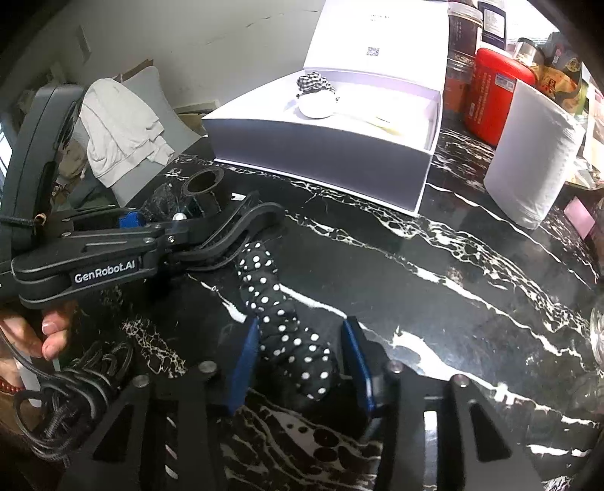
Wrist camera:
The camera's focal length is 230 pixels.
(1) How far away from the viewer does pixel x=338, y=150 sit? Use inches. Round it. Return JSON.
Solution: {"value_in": 6}
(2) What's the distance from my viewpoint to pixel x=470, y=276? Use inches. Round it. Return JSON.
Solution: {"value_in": 5}
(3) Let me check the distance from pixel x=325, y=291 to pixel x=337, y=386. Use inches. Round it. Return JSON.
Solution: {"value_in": 2}
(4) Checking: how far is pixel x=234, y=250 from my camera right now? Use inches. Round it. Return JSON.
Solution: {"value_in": 6}
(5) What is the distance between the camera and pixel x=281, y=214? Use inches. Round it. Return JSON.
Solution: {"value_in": 7}
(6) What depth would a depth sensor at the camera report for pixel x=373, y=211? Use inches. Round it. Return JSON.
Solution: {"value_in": 7}
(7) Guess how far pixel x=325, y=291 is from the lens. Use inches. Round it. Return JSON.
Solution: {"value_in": 6}
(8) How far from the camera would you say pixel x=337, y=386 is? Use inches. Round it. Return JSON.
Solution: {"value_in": 4}
